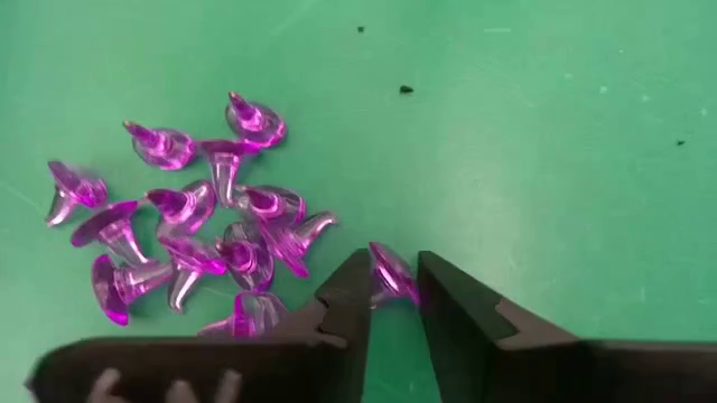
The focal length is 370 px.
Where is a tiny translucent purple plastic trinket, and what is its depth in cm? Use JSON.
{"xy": [81, 189], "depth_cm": 12.6}
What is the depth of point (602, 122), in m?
0.12
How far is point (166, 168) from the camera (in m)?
0.13
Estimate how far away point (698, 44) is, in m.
0.13
